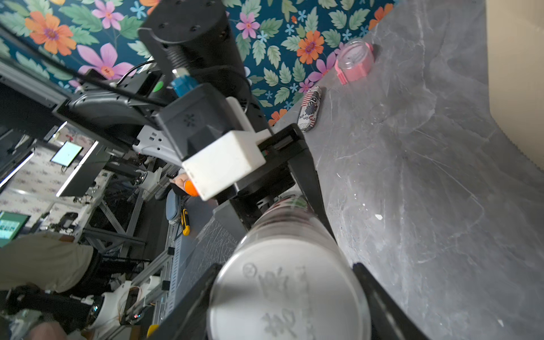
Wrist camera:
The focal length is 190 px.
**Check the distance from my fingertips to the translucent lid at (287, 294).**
2.6cm

